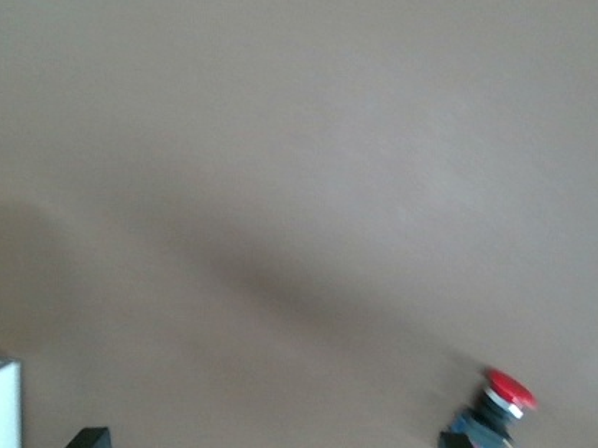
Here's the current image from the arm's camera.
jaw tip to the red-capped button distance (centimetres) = 30.1
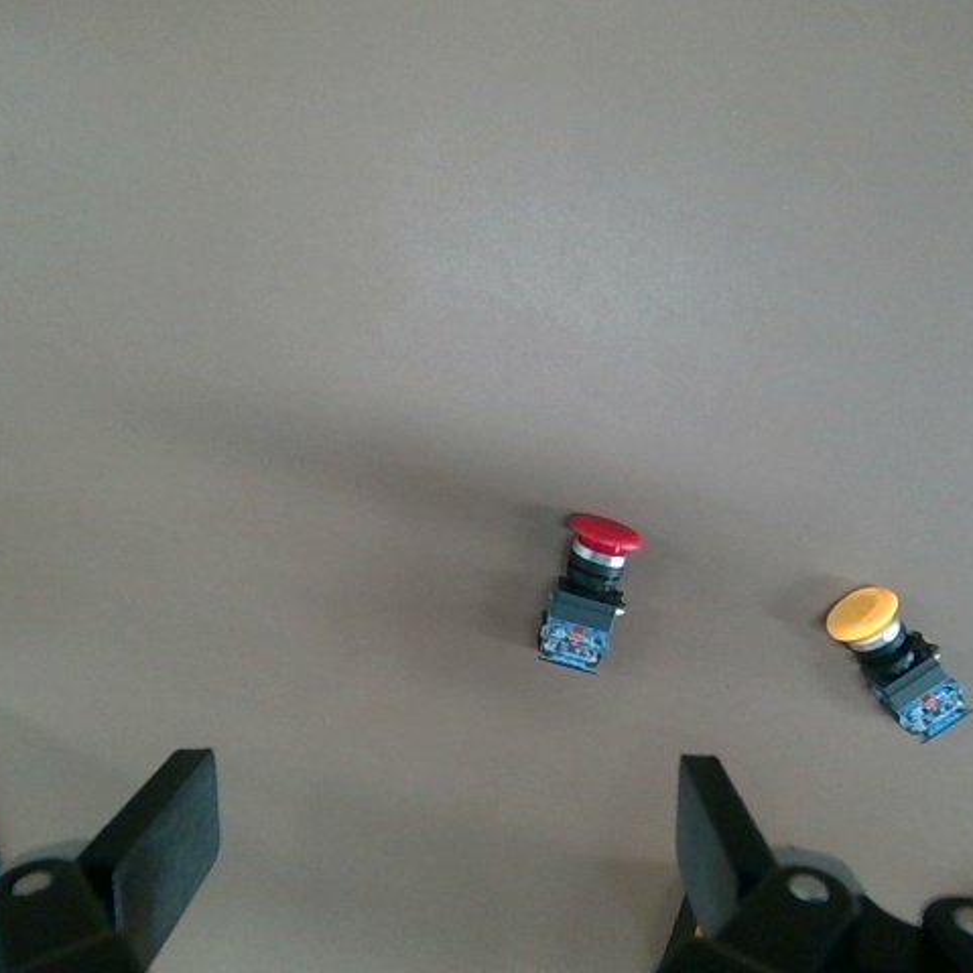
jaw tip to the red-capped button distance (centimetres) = 25.0
